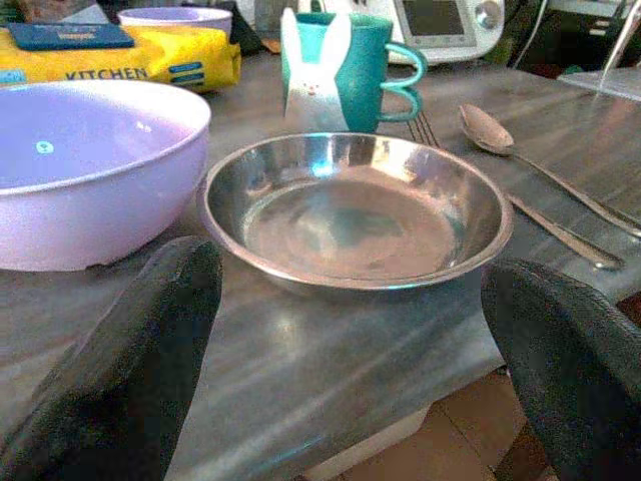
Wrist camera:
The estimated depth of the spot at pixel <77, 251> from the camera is 16 centimetres.
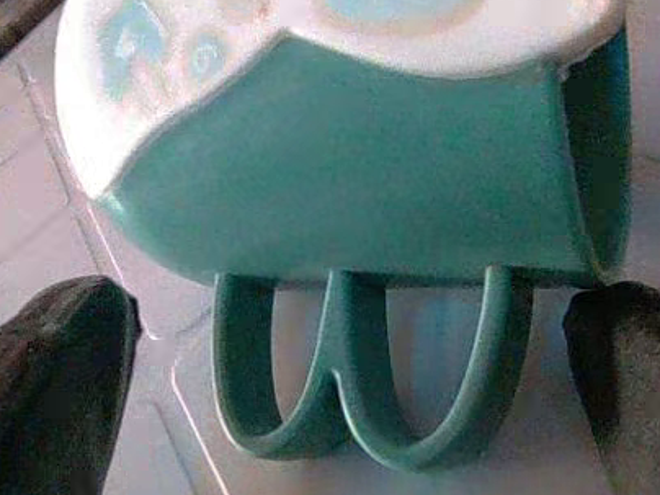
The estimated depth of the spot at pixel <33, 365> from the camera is 7 centimetres.
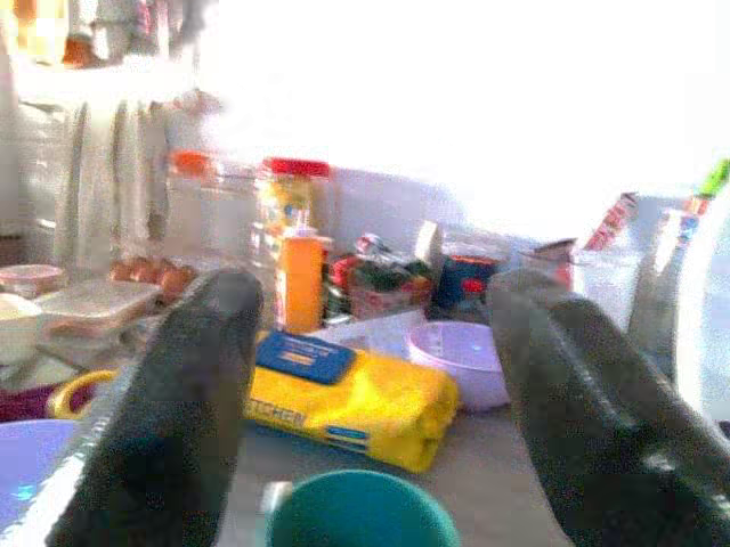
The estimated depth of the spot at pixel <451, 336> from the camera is 51 centimetres.
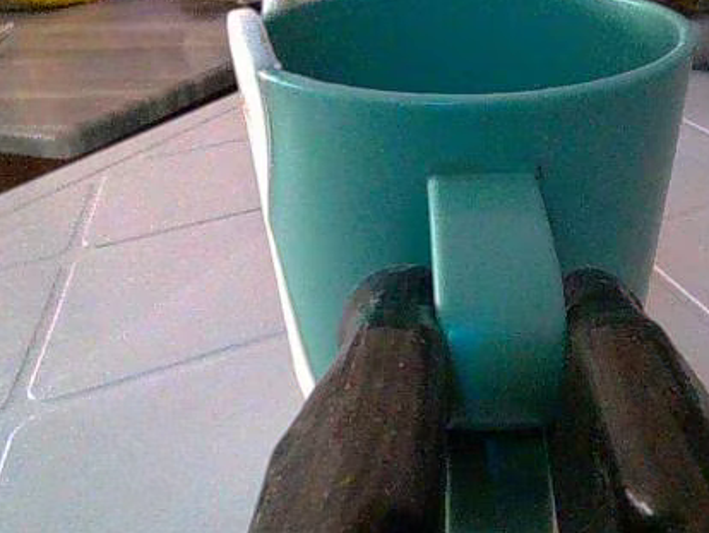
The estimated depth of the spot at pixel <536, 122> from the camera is 9 centimetres.
